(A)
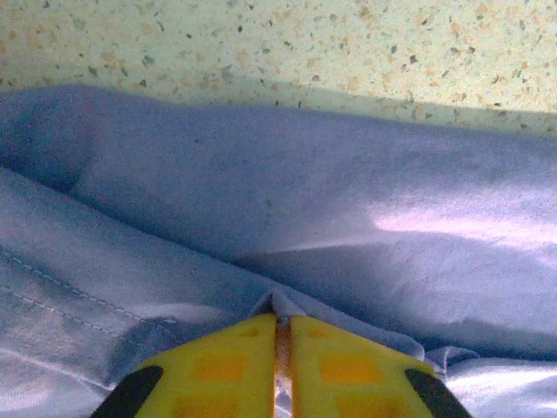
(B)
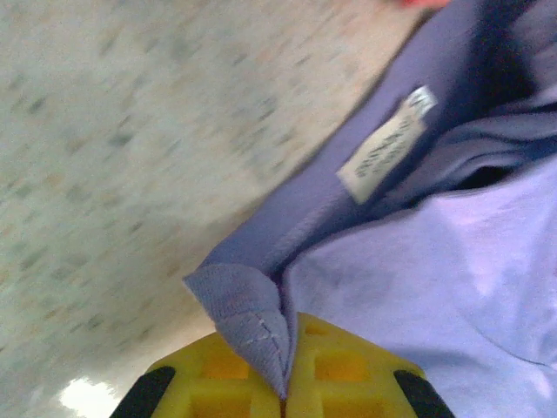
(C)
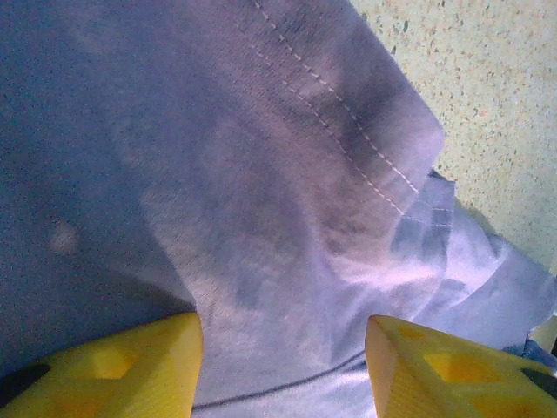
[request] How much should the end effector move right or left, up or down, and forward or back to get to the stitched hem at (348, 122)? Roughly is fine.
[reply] right by 1 inch; up by 2 inches; forward by 2 inches
